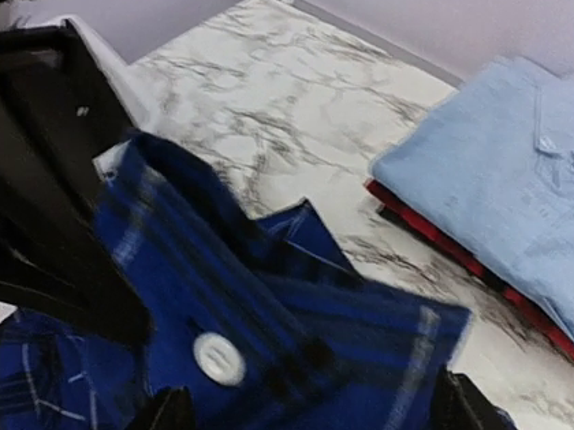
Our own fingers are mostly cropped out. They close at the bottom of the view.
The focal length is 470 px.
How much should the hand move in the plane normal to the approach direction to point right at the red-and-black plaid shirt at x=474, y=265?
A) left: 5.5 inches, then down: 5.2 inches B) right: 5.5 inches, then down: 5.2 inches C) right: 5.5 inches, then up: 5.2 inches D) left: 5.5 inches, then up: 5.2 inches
B

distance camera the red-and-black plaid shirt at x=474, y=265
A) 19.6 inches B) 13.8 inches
B

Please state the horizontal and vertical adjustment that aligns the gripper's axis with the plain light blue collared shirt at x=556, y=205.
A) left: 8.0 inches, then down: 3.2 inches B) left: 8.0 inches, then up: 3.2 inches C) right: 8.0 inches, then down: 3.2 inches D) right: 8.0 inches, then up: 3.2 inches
C

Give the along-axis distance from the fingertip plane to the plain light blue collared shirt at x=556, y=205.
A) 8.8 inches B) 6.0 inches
A

